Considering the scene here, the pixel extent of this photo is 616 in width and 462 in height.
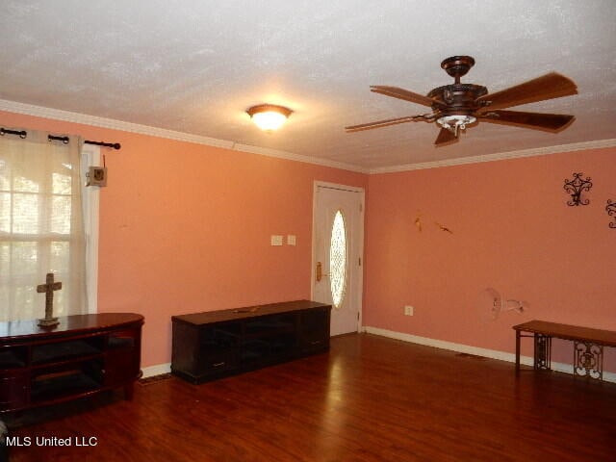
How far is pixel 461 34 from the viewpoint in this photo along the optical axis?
213cm

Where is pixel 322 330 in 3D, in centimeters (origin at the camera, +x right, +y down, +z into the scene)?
(17, 114, 518)

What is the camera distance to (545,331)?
14.0ft

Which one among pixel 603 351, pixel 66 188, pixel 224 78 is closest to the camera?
pixel 224 78

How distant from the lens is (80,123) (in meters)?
3.78

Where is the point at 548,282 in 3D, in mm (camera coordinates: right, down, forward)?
(2518, 540, 4742)

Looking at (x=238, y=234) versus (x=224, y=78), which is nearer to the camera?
(x=224, y=78)

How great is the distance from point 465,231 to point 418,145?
132 cm

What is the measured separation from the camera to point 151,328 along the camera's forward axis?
422 cm

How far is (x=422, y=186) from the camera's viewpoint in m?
5.80

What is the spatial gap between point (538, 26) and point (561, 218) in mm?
3137

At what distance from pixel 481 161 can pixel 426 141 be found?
3.59ft

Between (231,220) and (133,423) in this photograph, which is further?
(231,220)

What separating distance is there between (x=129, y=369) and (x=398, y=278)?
3.64 metres

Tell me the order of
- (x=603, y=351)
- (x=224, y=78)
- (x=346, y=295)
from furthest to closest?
(x=346, y=295) > (x=603, y=351) > (x=224, y=78)

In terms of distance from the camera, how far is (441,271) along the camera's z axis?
220 inches

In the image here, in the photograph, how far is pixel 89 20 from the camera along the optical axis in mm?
2070

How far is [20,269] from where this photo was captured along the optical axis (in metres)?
3.45

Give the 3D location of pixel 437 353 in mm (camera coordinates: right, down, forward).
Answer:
(1511, 1432, 5277)

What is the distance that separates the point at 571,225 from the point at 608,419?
6.32 ft

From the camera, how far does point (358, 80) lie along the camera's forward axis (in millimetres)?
2773

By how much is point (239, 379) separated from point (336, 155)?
275 centimetres
